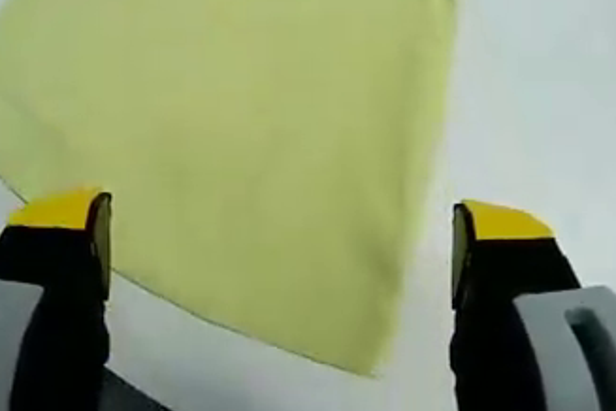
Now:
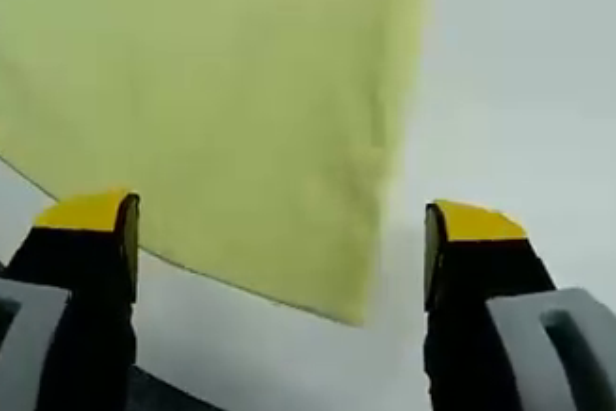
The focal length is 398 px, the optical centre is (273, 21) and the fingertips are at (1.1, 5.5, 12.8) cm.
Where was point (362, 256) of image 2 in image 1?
[381, 316]
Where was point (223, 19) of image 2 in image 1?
[252, 88]
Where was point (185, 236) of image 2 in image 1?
[210, 293]
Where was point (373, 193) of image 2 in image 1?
[394, 256]
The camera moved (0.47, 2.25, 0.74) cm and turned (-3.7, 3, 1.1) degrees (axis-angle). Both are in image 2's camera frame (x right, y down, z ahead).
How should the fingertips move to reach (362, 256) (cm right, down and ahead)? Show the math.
Match in image 1: (381, 316)
Lens distortion: too large to triangulate
Depth by eye ≈ 12.2 cm
Right of the camera ≈ 3.1 cm
Down from the camera ≈ 8.4 cm
From the fingertips = (right, down, depth) − fingertips = (3.1, 8.4, 12.2) − (1.1, 5.5, 12.8) = (2.0, 2.9, -0.6) cm
Between the fingers? no
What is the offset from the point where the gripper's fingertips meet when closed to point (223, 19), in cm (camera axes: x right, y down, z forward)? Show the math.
Match in image 1: (252, 88)
Lens distortion: small
With the camera's turn undone = (252, 88) rotated by (3.7, -3, -1.1) degrees = (232, 63)
Disparity in y = 63 − 19 = 44 px
Pixels from centre = 63 − 21 = 42 px
Depth = (focal length × move down − pixels from centre × move ahead) / disparity = (398 × 2.25 − 42 × 0.74) / 44 = (895.5 − 31.08) / 44 = 864.42 / 44 = 19.6 cm
Right of the camera = (x − centre x) × depth / focal length = (223 − 273) × 19.6 / 398 = -2.5 cm
Down from the camera = (y − centre y) × depth / focal length = (19 − 21) × 19.6 / 398 = -0.1 cm
From the fingertips = (right, down, depth) − fingertips = (-2.5, -0.1, 19.6) − (1.1, 5.5, 12.8) = (-3.6, -5.6, 6.8) cm
Between the fingers? no
